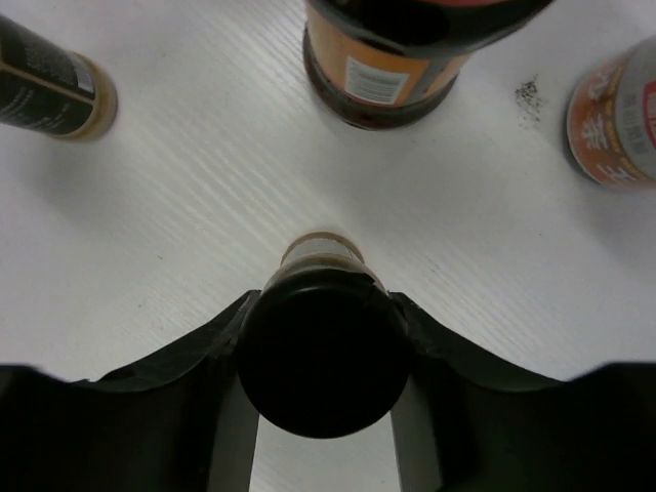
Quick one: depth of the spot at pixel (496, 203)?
It's about 18.8 centimetres away.
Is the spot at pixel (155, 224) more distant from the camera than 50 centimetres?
No.
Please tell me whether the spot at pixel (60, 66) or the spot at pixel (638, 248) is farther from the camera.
The farther one is the spot at pixel (638, 248).
